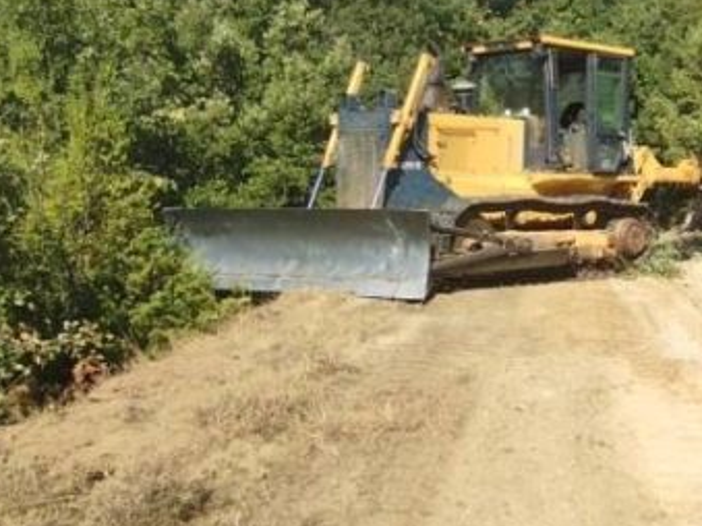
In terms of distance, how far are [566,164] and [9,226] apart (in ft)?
23.5

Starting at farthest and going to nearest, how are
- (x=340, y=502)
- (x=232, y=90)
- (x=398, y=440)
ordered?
(x=232, y=90) > (x=398, y=440) > (x=340, y=502)

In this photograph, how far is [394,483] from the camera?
17.8ft

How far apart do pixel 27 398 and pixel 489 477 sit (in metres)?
3.95

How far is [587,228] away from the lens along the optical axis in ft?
43.1

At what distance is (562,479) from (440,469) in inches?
26.0

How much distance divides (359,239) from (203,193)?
14.7 feet

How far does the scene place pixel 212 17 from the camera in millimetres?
15528

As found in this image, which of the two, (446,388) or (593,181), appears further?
(593,181)

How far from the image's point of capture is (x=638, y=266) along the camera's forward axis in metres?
13.2

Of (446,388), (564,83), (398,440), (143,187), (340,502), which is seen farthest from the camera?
(564,83)

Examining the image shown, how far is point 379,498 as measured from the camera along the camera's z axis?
17.1 ft

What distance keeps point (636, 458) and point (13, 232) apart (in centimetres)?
506

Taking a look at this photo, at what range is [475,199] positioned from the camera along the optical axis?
11.6 m

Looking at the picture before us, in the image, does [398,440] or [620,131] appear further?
[620,131]

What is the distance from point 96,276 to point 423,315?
115 inches

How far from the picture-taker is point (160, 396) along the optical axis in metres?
7.21

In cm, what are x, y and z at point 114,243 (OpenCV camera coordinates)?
(-200, -18, 950)

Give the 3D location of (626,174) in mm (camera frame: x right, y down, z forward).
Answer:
(3806, -1211, 13997)

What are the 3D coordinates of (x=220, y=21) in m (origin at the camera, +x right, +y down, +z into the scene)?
(-1.81, -3.47, 15.33)

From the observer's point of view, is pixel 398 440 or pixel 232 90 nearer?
pixel 398 440

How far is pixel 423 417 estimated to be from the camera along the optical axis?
6504mm

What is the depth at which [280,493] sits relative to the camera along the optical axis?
524 centimetres
